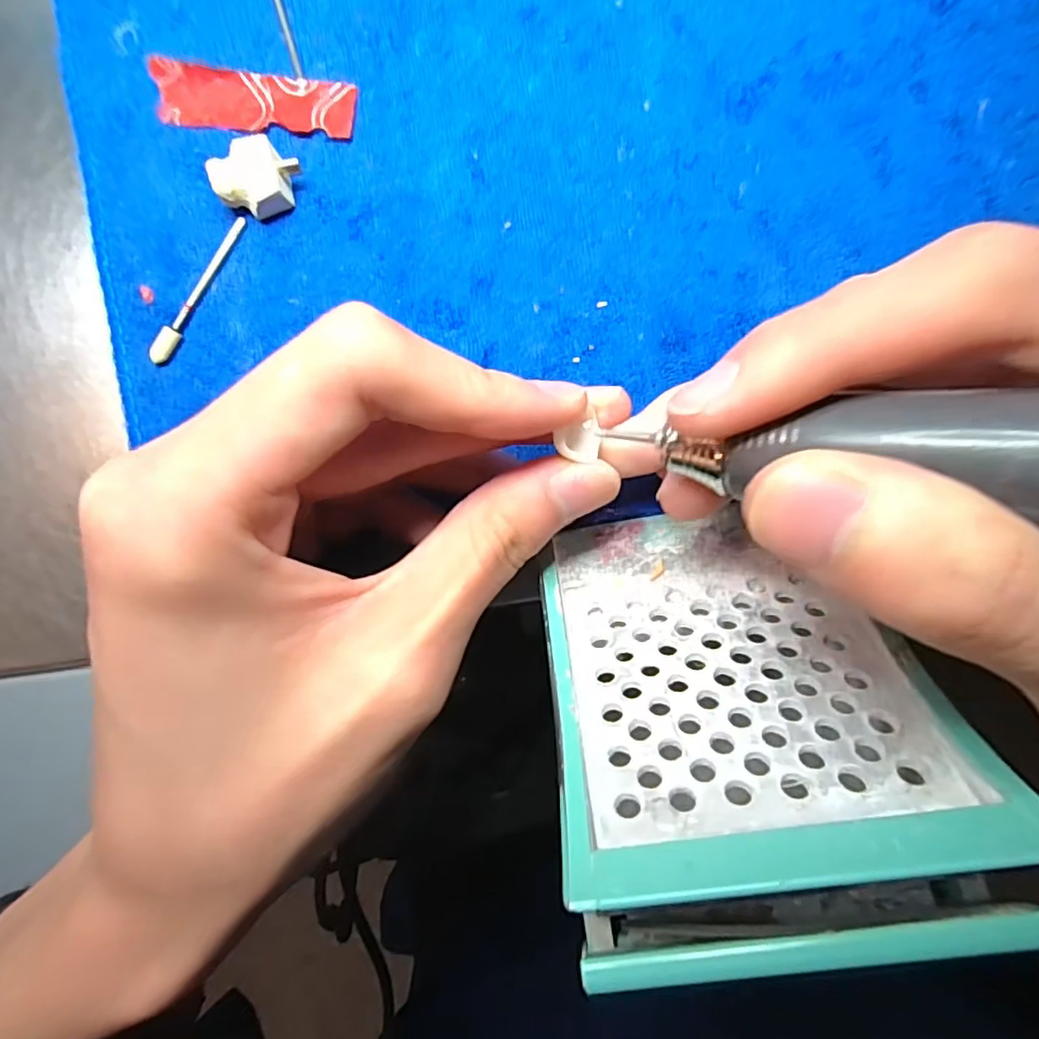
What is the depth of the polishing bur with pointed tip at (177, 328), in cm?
17.0
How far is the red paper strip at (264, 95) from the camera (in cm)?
16.8
